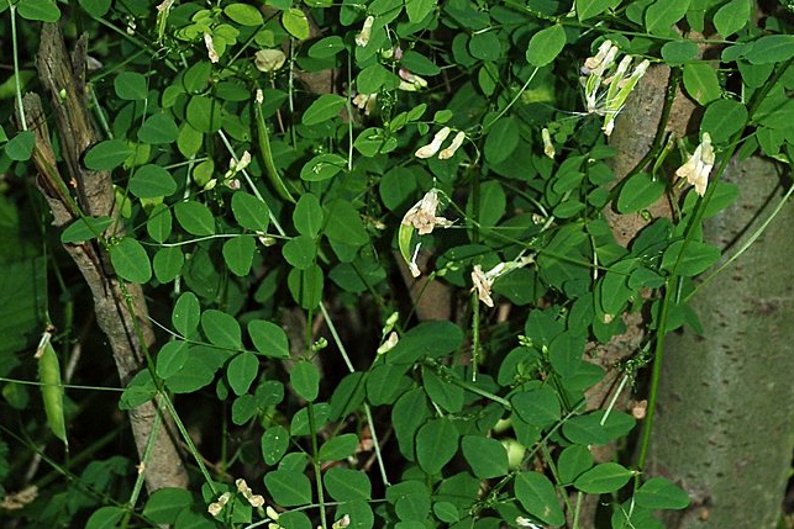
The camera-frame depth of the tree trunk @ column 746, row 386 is 55.1 cm.
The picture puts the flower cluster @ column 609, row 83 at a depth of 46.6 cm.
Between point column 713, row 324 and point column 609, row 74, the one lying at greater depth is point column 713, row 324.
